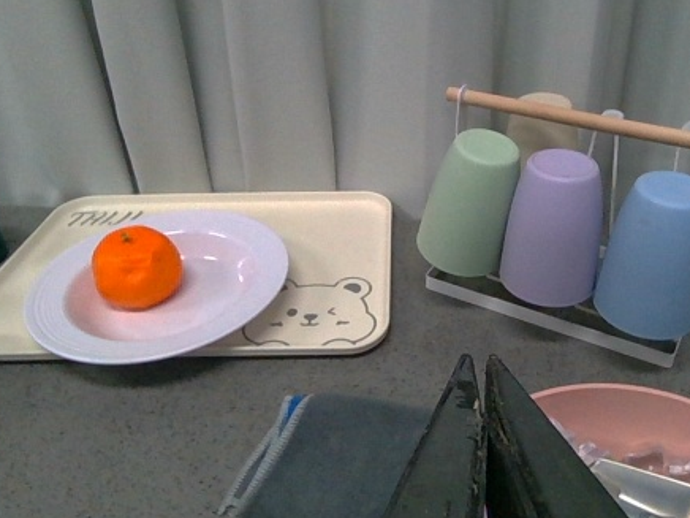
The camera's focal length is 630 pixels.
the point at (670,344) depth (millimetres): 492
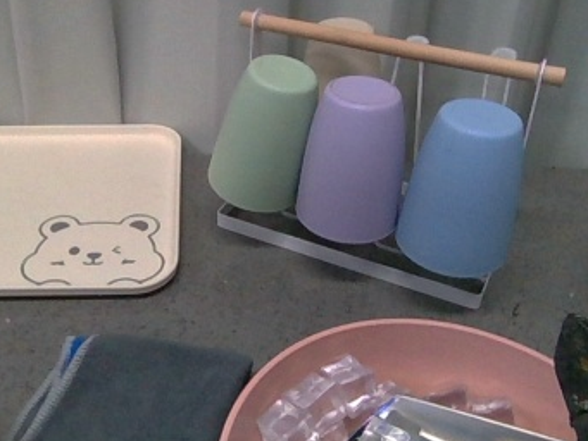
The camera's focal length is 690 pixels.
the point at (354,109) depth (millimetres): 468
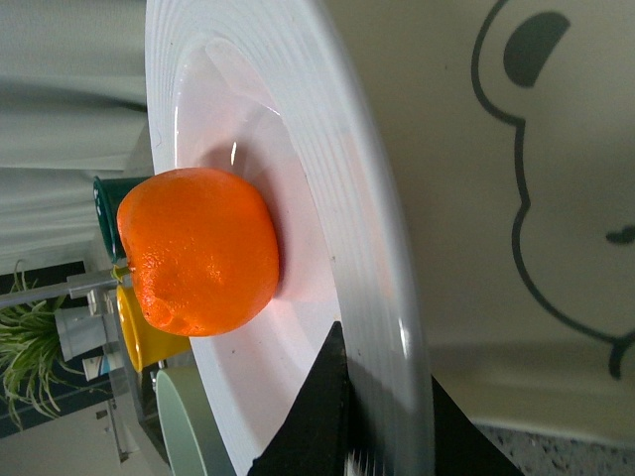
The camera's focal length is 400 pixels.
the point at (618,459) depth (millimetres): 95
